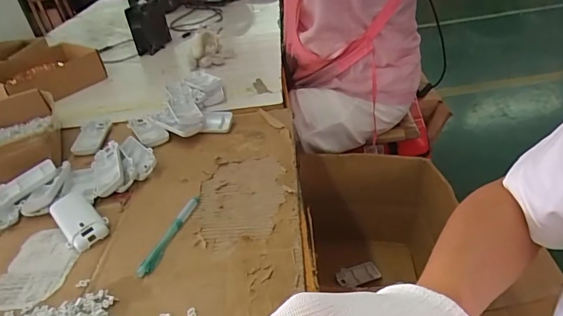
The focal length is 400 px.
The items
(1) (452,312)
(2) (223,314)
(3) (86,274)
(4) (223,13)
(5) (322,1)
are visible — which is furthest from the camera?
(4) (223,13)

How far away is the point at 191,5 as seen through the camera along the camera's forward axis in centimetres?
124.7

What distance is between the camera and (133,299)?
0.406 meters

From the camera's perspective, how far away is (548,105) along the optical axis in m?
1.703

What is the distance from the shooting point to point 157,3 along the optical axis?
997 millimetres

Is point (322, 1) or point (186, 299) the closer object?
point (186, 299)

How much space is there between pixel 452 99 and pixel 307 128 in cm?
127.3

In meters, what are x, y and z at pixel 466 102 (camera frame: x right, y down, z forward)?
(0.855, -0.257, 1.831)

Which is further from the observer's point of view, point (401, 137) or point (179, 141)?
point (401, 137)

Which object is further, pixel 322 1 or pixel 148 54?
pixel 148 54

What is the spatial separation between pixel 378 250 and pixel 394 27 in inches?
19.57

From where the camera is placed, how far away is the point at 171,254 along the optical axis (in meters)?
0.450

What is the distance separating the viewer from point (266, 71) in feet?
2.674

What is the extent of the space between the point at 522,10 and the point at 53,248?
107.02 inches

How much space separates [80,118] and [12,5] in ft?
2.373

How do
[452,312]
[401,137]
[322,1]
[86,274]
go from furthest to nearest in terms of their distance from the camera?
[401,137]
[322,1]
[86,274]
[452,312]

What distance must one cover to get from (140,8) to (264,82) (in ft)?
1.326

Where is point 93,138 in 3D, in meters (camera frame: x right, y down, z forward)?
(-0.318, -0.033, 0.672)

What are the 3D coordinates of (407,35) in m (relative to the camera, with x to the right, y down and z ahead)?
(0.266, -0.258, 0.837)

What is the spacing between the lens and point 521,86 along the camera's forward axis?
1.823 m

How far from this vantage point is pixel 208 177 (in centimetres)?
56.8

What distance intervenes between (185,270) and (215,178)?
160 millimetres

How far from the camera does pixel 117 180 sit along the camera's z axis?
21.08 inches
